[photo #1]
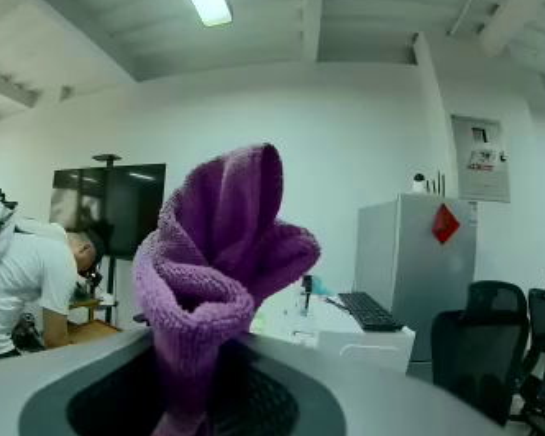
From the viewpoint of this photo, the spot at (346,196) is one hundred seventy-five centimetres away.
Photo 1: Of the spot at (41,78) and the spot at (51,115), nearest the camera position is the spot at (41,78).
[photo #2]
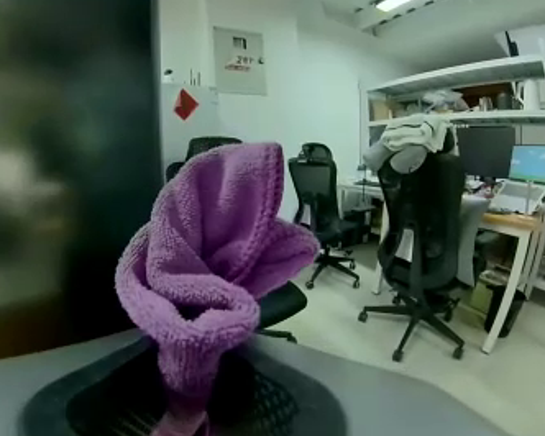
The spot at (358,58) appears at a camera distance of two hundred sixty-three centimetres.
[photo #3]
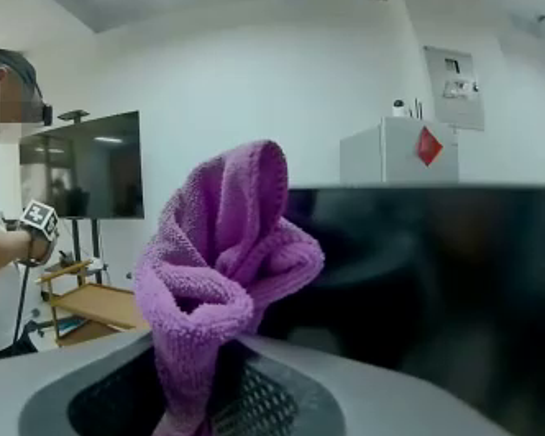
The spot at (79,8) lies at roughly one hundred eighteen centimetres from the camera.
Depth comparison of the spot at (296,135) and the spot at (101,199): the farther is the spot at (296,135).
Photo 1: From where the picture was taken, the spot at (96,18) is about one hundred twenty-three centimetres away.
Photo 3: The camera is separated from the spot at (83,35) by one hundred forty-five centimetres.
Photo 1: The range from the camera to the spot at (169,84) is one hundred ninety-one centimetres.
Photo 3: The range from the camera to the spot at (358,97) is one hundred sixty-nine centimetres.
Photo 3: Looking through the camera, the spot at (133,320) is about eighty-nine centimetres away.
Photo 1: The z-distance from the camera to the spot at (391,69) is one hundred eighty-one centimetres.
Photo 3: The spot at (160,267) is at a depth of eight centimetres.
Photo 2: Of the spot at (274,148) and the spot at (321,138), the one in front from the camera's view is the spot at (274,148).
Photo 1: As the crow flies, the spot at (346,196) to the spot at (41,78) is three hundred twenty-two centimetres.
